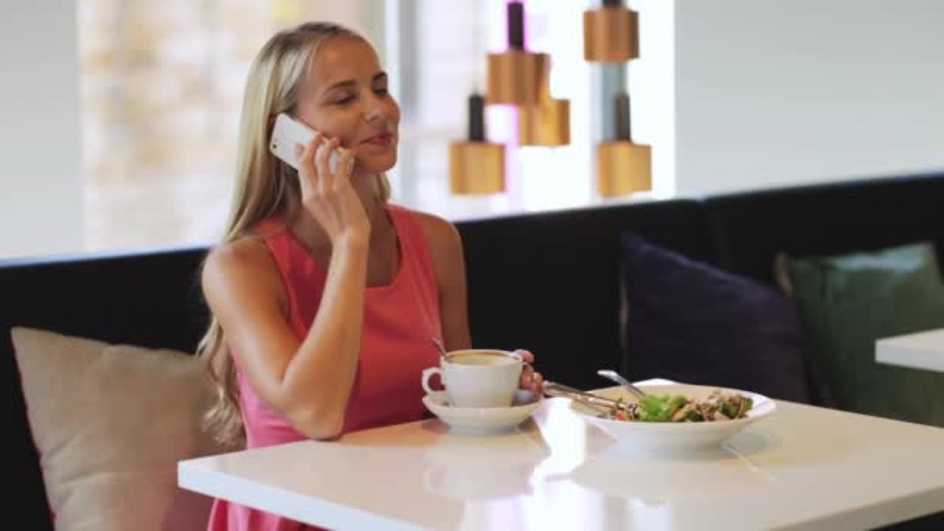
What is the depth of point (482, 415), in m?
2.137
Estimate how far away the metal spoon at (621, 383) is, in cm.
221.3
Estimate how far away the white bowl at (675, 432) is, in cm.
199.3
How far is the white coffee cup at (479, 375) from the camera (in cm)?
215.2
